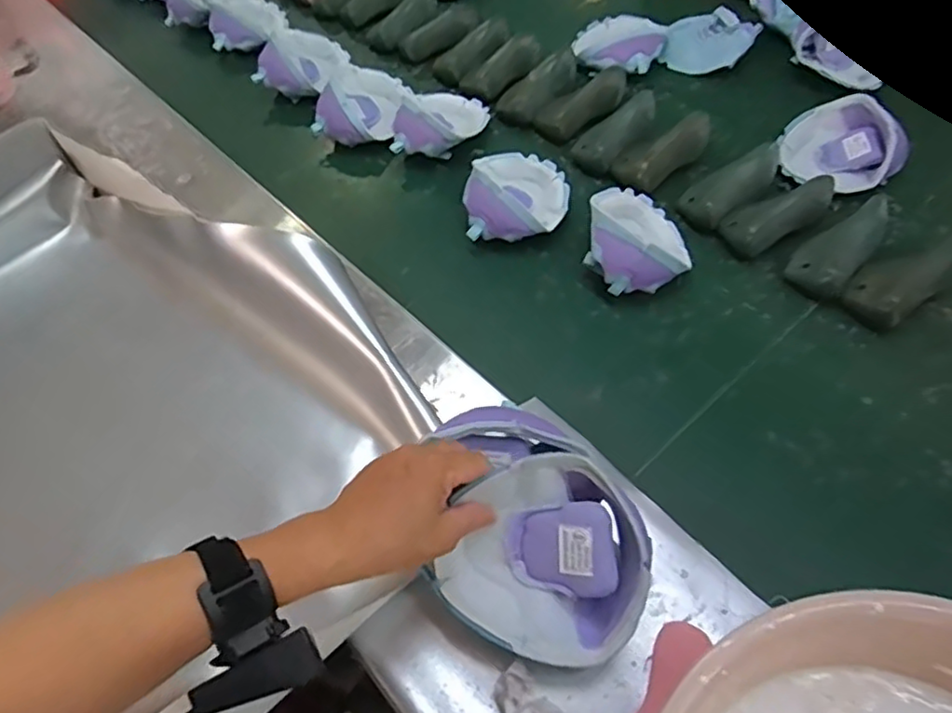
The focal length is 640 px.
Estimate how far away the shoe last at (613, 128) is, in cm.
83.8
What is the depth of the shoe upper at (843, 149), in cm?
77.3
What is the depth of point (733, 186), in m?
0.737
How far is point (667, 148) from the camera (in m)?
0.776
